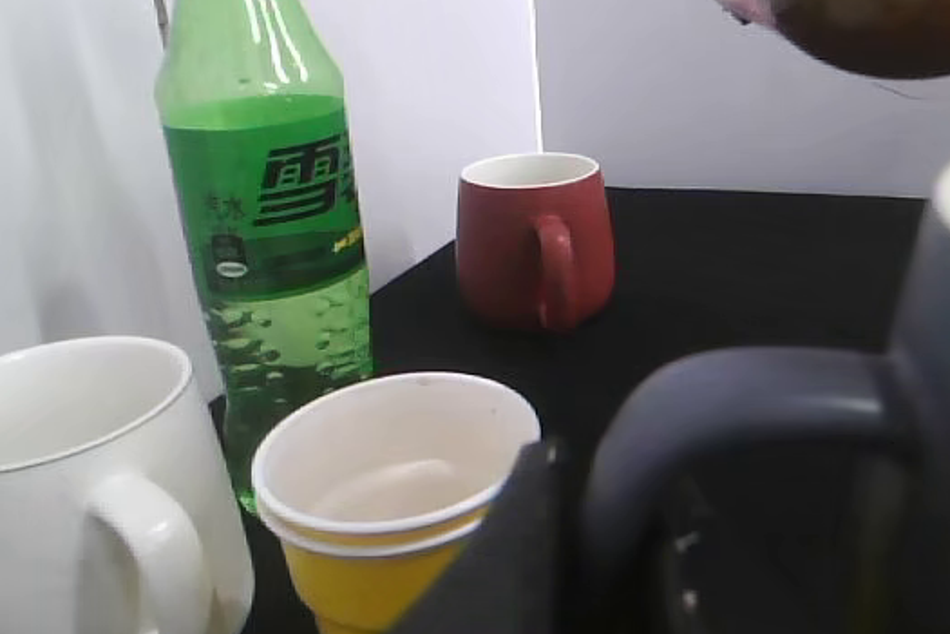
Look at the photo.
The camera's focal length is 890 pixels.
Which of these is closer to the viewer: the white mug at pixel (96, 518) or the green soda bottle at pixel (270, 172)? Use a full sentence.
Looking at the white mug at pixel (96, 518) and the green soda bottle at pixel (270, 172), what sits nearer the lens is the white mug.
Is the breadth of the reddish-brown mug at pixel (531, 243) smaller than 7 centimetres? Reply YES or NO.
NO
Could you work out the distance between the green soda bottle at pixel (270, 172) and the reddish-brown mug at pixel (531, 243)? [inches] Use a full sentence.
A string stretched from the green soda bottle at pixel (270, 172) to the reddish-brown mug at pixel (531, 243) would measure 7.3 inches.
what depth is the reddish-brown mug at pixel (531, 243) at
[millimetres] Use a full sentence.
The depth of the reddish-brown mug at pixel (531, 243) is 461 millimetres.
